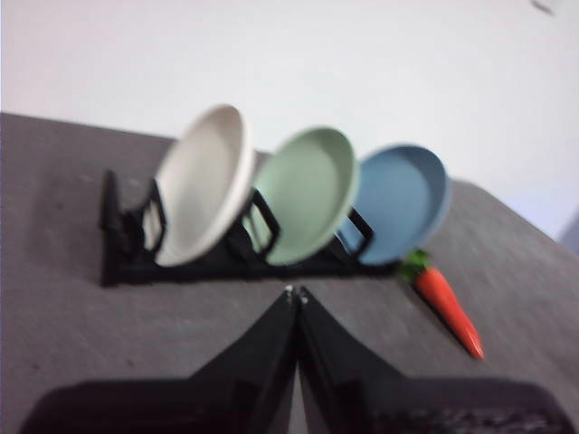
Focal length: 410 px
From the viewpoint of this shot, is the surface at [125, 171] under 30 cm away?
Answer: no
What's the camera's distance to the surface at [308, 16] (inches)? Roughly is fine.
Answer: about 31 in
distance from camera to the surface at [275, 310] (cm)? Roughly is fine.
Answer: about 11 cm
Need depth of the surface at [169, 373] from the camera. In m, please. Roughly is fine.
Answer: about 0.37 m
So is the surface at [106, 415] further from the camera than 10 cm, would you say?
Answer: no
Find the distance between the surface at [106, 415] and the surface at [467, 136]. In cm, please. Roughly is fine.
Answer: about 121 cm
